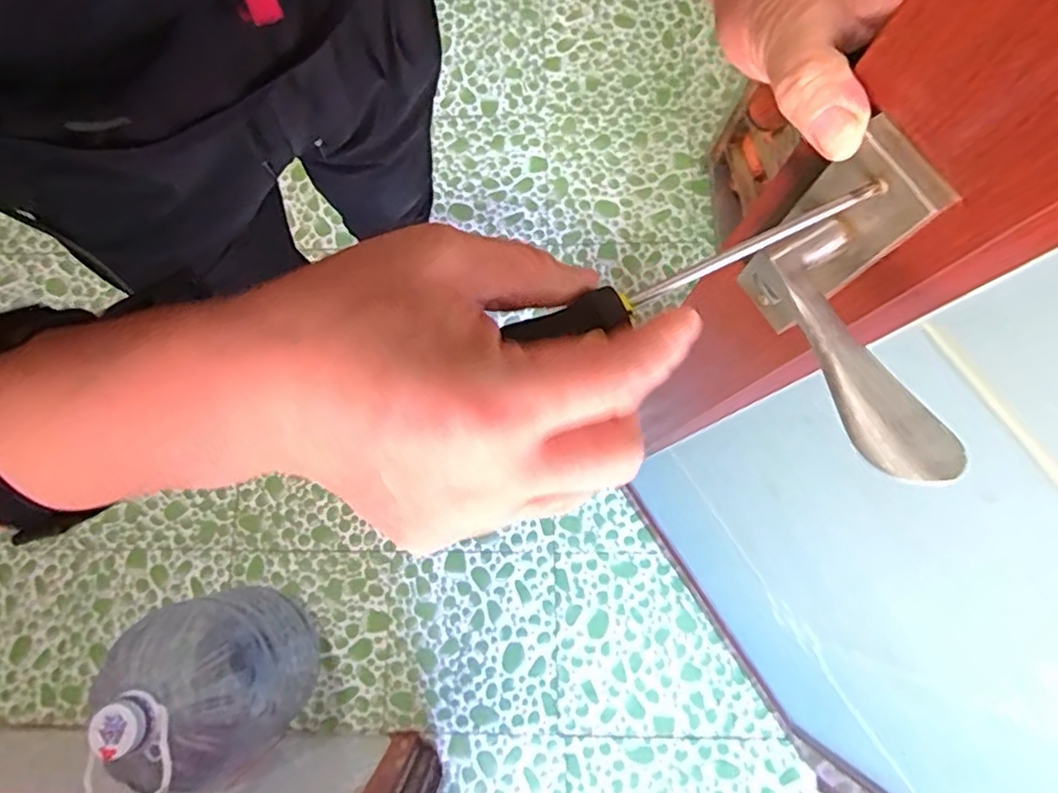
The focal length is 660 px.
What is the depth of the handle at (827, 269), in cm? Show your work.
Opposite edges: (786, 214), (965, 470)
Real size ≈ 11.6 cm
Apparent size = √((965 - 786)² + (470 - 214)²) = 312 px
Depth = focal length × real size / apparent size = 660 × 11.6 / 312 = 24.5 cm
